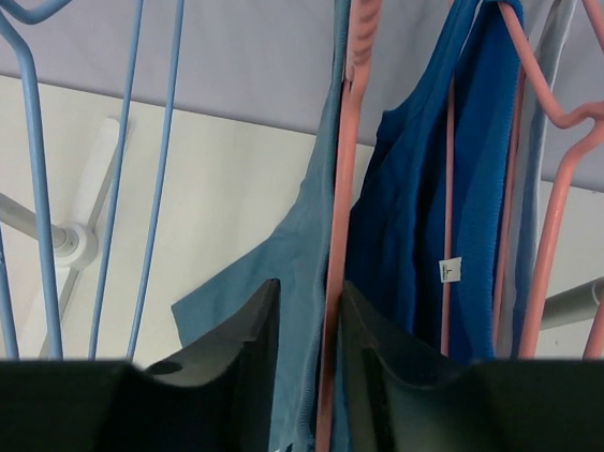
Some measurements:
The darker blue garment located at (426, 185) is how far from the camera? 26.0 centimeters
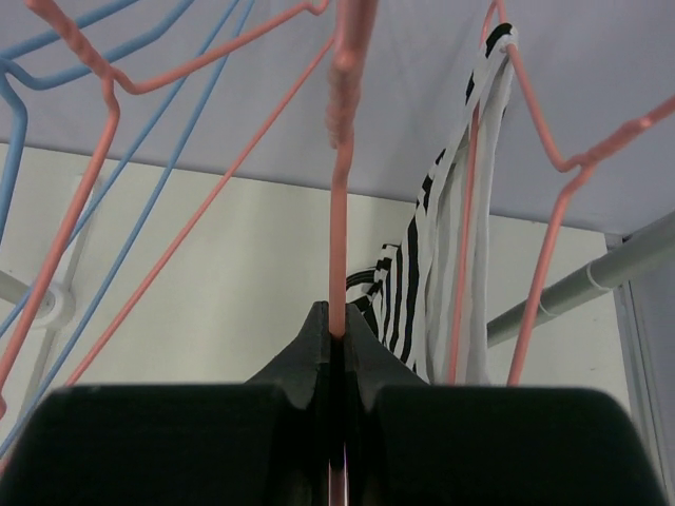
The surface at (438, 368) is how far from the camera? 27.3 centimeters
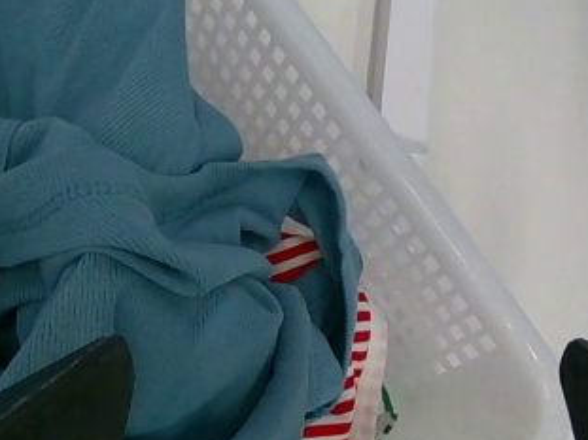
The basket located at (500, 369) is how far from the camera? 30.3 centimeters
